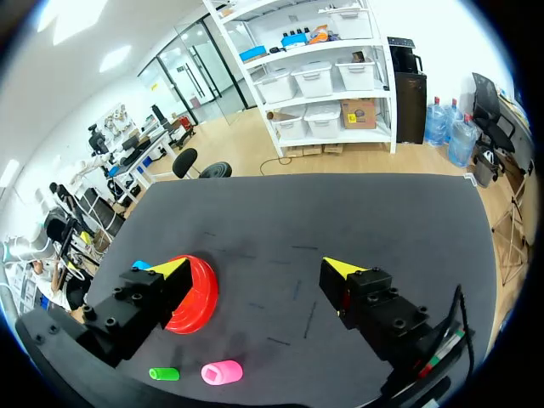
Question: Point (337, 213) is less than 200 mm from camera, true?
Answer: No.

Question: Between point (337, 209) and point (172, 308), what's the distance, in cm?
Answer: 30.2 cm.

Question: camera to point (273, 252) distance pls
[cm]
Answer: 30.7 cm.

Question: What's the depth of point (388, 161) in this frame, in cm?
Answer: 117.7 cm.

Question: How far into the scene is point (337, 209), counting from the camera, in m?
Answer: 0.311 m.

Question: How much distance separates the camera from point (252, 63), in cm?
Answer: 107.6 cm.

